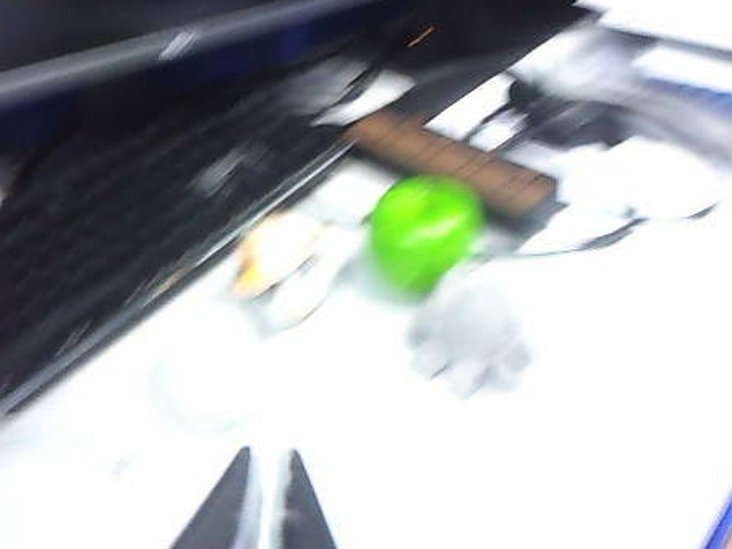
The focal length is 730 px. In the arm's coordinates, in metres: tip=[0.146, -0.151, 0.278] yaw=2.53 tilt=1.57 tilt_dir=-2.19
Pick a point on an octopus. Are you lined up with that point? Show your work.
Octopus: at (472, 334)
Where the gripper would land if lowered straight down: below the image
Error right in the image ≈ 0.084 m
Error up in the image ≈ 0.276 m
Image right, in the arm's axes = (cos(yaw), sin(yaw)) = (cos(2.53), sin(2.53)) = (-0.819, 0.574)
Image up, in the arm's axes = (-sin(yaw), cos(yaw)) = (-0.574, -0.819)
Move = error right · image right + error up · image up = 0.084 · (-0.819, 0.574) + 0.276 · (-0.574, -0.819) = (-0.227, -0.178) m
Goal = tip + move = (0.146, -0.151) + (-0.227, -0.178) = (-0.081, -0.329) m
Distance to move = √((-0.227)² + (-0.178)²) = 0.288 m
Lined up (within 0.02 m)? 0.288 ≥ 0.02, so no
